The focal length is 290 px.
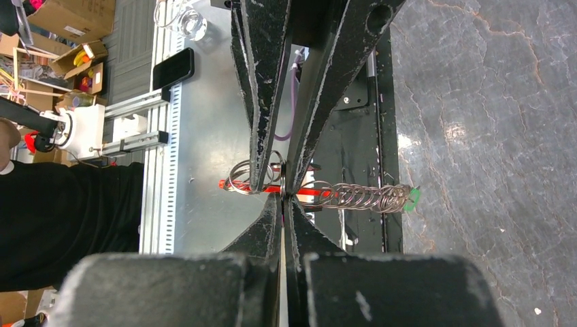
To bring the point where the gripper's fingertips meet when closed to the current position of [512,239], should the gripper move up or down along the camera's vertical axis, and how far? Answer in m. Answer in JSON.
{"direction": "down", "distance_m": 0.080}

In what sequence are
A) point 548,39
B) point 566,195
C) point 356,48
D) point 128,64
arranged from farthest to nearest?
point 128,64 → point 548,39 → point 566,195 → point 356,48

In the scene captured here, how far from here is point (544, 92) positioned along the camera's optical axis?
1.237 feet

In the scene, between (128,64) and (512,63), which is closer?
(512,63)

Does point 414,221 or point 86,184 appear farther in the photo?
point 86,184

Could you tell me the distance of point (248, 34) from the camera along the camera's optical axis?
0.10 meters

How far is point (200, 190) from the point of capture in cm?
65.3

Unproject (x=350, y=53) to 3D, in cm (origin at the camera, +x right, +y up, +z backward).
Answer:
(2.2, 3.9, -10.2)

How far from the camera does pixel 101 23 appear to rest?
2.47 m

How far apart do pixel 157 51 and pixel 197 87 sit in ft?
0.70

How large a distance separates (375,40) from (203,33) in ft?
2.29

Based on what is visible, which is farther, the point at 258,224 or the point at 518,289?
the point at 518,289

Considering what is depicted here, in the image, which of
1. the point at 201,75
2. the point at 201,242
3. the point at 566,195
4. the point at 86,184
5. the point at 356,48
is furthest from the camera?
the point at 86,184

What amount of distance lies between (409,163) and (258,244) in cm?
41.3

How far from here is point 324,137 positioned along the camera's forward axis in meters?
0.52

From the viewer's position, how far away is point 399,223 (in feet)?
1.47

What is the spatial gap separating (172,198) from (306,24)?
0.65 m

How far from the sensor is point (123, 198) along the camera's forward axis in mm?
946

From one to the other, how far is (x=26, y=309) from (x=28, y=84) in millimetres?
1799

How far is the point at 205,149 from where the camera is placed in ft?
2.17

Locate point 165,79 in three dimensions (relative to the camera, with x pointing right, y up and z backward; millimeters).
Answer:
(-313, 216, -747)

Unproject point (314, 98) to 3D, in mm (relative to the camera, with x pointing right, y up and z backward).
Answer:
(10, 25, -113)

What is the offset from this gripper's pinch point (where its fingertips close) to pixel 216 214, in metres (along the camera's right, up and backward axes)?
(-0.147, -0.090, -0.471)

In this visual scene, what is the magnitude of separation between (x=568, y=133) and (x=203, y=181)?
615 mm

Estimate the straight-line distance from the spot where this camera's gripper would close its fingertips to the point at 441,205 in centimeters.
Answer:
35.2

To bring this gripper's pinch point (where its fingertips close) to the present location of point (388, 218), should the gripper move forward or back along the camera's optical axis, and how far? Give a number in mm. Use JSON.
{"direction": "forward", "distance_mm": 307}

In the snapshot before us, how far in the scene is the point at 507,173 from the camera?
15.16 inches
